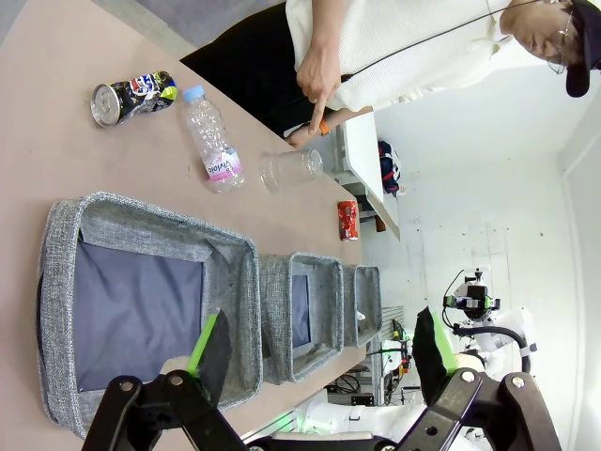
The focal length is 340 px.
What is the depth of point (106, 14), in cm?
32.9
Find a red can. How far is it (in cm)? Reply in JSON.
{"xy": [347, 207], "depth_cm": 106.3}
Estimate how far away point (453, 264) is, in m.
3.393
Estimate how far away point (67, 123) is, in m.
0.295
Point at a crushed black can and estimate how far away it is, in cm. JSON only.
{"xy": [119, 101], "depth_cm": 31.1}
